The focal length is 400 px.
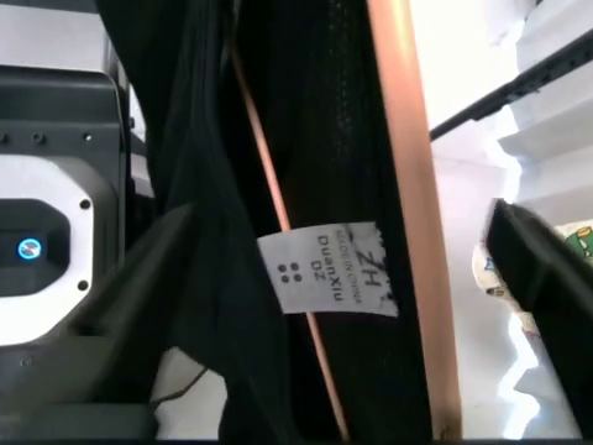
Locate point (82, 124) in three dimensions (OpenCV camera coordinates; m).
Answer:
(-0.178, -0.082, 0.337)

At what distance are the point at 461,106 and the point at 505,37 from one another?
0.375 meters

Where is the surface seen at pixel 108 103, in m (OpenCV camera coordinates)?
(-0.153, -0.097, 0.330)

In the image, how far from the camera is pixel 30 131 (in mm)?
325

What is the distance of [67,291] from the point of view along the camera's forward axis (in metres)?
0.311

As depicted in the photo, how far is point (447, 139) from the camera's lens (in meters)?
1.301

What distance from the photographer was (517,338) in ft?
4.042

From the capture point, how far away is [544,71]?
64.5 cm

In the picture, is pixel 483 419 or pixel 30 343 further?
pixel 483 419

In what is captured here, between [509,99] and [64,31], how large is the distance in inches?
28.07

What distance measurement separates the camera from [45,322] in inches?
12.05

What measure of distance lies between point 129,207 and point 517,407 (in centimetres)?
133.7

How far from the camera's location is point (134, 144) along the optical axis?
0.359m

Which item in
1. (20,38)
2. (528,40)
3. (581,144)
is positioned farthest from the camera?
(528,40)

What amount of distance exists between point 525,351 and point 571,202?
0.491 m

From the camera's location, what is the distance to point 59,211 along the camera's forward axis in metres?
0.324

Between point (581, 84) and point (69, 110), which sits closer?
point (69, 110)

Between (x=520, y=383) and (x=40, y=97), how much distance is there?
4.653ft

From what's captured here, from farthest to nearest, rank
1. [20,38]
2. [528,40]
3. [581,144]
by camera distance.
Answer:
[528,40] → [581,144] → [20,38]

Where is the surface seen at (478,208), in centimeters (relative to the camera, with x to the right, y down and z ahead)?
(60.4, -4.8, 128.9)

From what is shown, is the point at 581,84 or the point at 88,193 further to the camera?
the point at 581,84

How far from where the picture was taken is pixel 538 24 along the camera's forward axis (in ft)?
4.480

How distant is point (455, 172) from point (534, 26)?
64.0cm
